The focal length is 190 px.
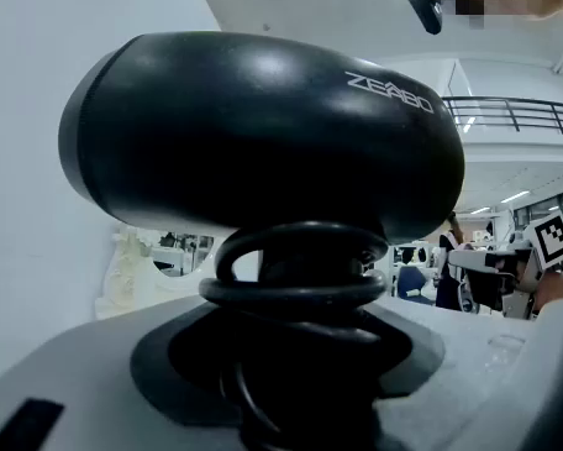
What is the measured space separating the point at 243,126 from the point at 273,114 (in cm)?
1.1

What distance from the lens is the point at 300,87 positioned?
0.055 metres

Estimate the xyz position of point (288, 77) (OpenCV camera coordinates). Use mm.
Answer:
(2, -53, 54)

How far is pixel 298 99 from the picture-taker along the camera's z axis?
0.181 ft

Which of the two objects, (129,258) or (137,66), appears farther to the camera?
(129,258)

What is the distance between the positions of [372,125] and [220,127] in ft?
0.181

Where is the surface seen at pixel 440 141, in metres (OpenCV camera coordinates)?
(0.073, -0.036, 0.063)

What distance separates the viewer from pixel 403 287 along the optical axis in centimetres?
229.3

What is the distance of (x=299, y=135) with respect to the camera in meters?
0.057

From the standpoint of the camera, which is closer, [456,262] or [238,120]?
[238,120]

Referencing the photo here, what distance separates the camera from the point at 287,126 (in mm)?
56

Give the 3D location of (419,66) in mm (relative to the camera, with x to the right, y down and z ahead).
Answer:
(3085, -3451, 2591)

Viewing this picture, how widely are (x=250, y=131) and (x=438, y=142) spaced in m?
0.083

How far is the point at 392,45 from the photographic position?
7.879ft

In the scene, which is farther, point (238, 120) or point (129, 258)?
point (129, 258)

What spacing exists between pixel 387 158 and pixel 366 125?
15 mm

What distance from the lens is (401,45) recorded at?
2.307 meters

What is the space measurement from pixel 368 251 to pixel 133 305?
78.5 centimetres

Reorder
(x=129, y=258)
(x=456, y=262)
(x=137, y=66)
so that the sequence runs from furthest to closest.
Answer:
(x=129, y=258), (x=456, y=262), (x=137, y=66)

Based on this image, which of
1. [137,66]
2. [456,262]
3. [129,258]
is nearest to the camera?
[137,66]

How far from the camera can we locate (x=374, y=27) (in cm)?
219.4

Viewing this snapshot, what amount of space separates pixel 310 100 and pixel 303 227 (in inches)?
1.81

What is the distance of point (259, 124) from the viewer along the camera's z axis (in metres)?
0.055
